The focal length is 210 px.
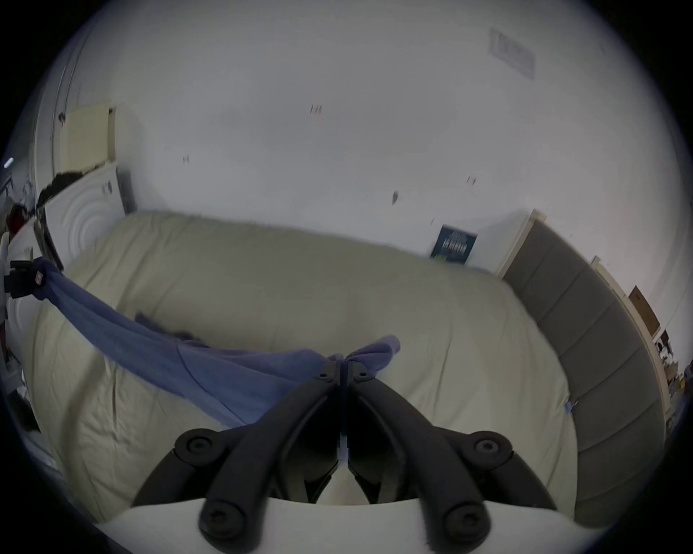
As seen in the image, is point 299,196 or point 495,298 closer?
point 495,298

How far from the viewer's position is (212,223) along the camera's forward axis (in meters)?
0.658

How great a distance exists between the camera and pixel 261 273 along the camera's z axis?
501 millimetres

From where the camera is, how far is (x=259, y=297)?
43.9cm

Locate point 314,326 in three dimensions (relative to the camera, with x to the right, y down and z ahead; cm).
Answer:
(-6.5, 10.0, 40.8)

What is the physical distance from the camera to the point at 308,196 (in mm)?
760

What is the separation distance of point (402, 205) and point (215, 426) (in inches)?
32.76

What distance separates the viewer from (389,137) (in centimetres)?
58.9

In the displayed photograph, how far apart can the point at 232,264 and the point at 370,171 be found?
55.5 centimetres

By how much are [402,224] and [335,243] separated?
29.7 cm

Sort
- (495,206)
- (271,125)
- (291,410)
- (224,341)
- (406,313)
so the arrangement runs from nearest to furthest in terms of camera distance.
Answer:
(291,410), (224,341), (406,313), (271,125), (495,206)

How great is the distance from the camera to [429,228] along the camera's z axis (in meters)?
0.773

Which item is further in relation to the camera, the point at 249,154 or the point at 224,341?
the point at 249,154

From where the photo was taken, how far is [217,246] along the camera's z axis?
553 millimetres

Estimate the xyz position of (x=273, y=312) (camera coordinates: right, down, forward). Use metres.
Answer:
(-0.156, 0.075, 0.415)

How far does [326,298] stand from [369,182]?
1.561 feet

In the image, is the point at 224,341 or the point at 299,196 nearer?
the point at 224,341

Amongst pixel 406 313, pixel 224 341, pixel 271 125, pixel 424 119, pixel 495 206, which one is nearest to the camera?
pixel 224 341

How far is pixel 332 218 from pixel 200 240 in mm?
506

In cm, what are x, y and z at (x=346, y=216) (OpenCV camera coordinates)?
(0.0, -24.3, 79.2)

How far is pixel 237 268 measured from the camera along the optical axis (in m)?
0.499

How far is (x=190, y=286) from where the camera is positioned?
415 millimetres

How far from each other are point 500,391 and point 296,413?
0.483m
